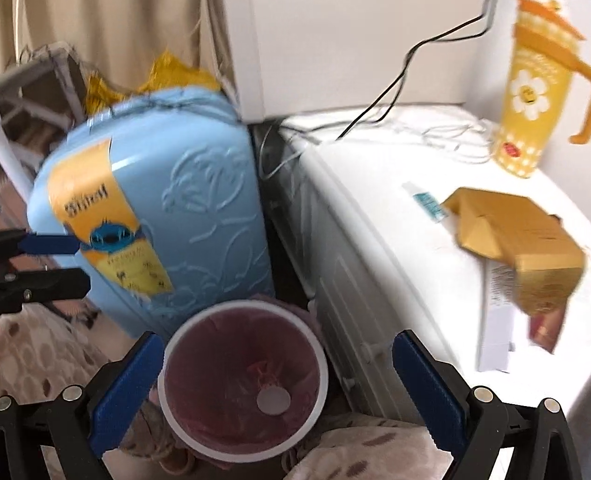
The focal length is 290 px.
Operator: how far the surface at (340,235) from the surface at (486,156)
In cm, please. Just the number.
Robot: 27.1
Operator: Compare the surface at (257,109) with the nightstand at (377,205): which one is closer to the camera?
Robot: nightstand at (377,205)
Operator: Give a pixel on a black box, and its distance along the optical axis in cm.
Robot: Not in view
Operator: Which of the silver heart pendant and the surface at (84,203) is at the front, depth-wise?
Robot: No silver heart pendant visible
